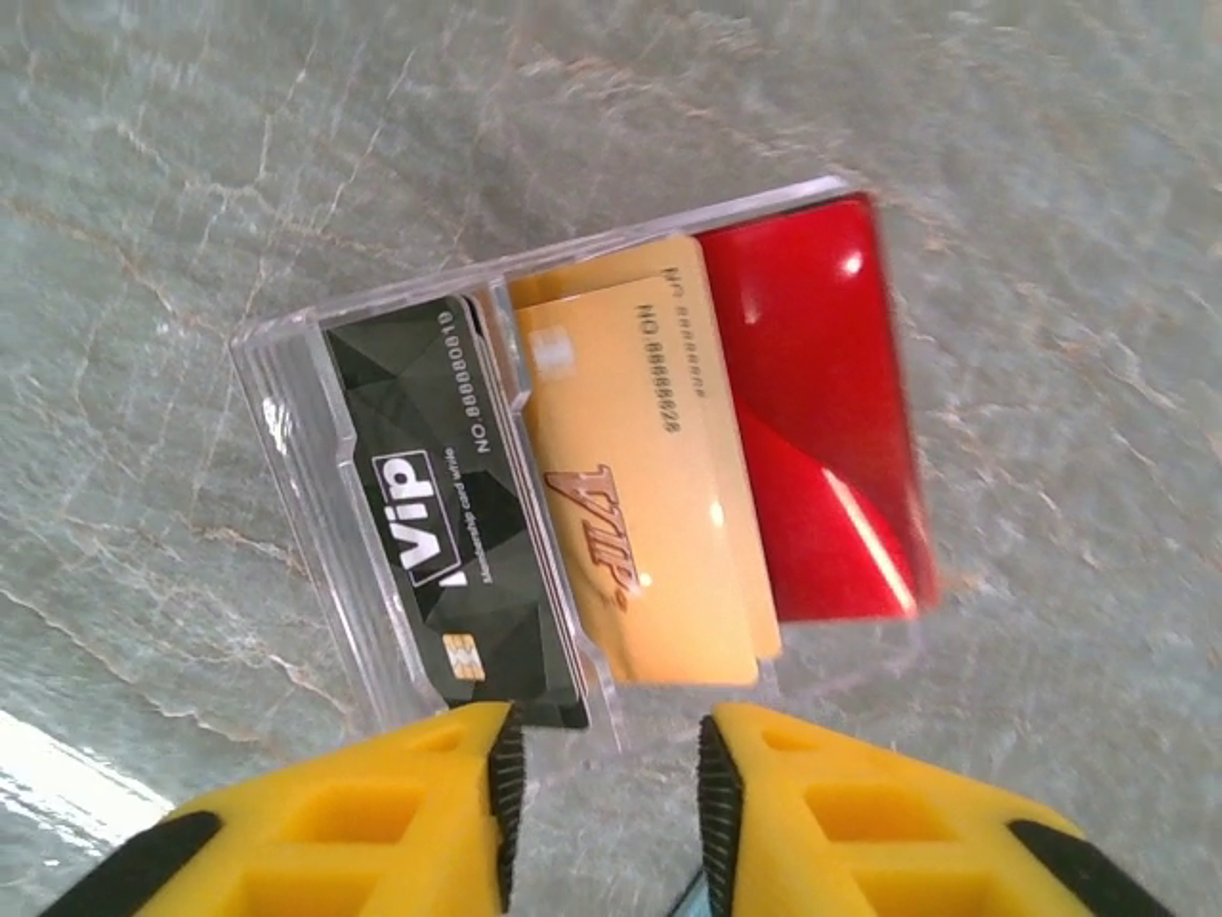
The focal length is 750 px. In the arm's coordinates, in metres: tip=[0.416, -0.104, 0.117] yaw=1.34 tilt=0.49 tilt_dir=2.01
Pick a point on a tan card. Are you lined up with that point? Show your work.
Tan card: pixel (642, 497)
Spot straight below the gripper: (492, 590)
Offset right in the image ≈ 0.029 m
Offset up in the image ≈ 0.018 m
Image right, in the arm's axes = (cos(yaw), sin(yaw)) = (cos(1.34), sin(1.34)) = (0.229, 0.973)
Image up, in the arm's axes = (-sin(yaw), cos(yaw)) = (-0.973, 0.229)
Move = offset right × image right + offset up × image up = 0.029 × (0.229, 0.973) + 0.018 × (-0.973, 0.229) = (-0.011, 0.032) m
Target = tip + move = (0.416, -0.104) + (-0.011, 0.032) = (0.405, -0.072) m
Length of the move = √((-0.011)² + 0.032²) = 0.034 m
Lined up (within 0.02 m)? 0.034 ≥ 0.02, so no
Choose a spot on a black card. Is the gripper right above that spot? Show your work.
Black card: pixel (447, 516)
Spot straight below the gripper: (492, 590)
Offset right in the image ≈ -0.008 m
Offset up in the image ≈ 0.015 m
Image right, in the arm's axes = (cos(yaw), sin(yaw)) = (cos(1.34), sin(1.34)) = (0.229, 0.973)
Image up, in the arm's axes = (-sin(yaw), cos(yaw)) = (-0.973, 0.229)
Move = offset right × image right + offset up × image up = -0.008 × (0.229, 0.973) + 0.015 × (-0.973, 0.229) = (-0.016, -0.004) m
Target = tip + move = (0.416, -0.104) + (-0.016, -0.004) = (0.400, -0.108) m
Length of the move = √((-0.016)² + (-0.004)²) = 0.016 m
Lined up (within 0.02 m)? 0.016 < 0.02, so yes
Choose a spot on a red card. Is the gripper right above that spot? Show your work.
Red card: pixel (814, 383)
Spot straight below the gripper: (492, 590)
Offset right in the image ≈ 0.060 m
Offset up in the image ≈ 0.040 m
Image right, in the arm's axes = (cos(yaw), sin(yaw)) = (cos(1.34), sin(1.34)) = (0.229, 0.973)
Image up, in the arm's axes = (-sin(yaw), cos(yaw)) = (-0.973, 0.229)
Move = offset right × image right + offset up × image up = 0.060 × (0.229, 0.973) + 0.040 × (-0.973, 0.229) = (-0.025, 0.068) m
Target = tip + move = (0.416, -0.104) + (-0.025, 0.068) = (0.391, -0.036) m
Length of the move = √((-0.025)² + 0.068²) = 0.072 m
Lined up (within 0.02 m)? 0.072 ≥ 0.02, so no
